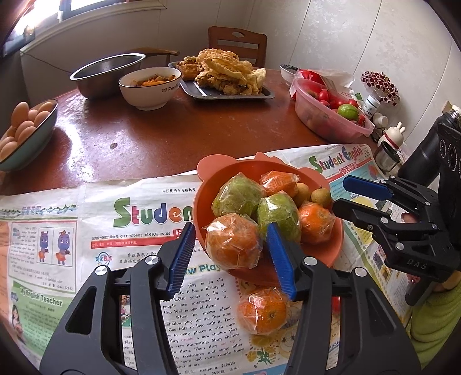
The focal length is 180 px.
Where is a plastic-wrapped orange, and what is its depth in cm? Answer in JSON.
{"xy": [232, 241], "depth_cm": 10.5}
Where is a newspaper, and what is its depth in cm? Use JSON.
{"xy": [83, 240], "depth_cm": 12.3}
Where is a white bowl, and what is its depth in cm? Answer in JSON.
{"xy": [147, 98], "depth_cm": 23.6}
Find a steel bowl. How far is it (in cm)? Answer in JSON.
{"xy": [96, 80], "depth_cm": 22.2}
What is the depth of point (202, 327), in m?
0.108
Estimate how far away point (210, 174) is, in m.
0.171
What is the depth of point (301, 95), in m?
0.297
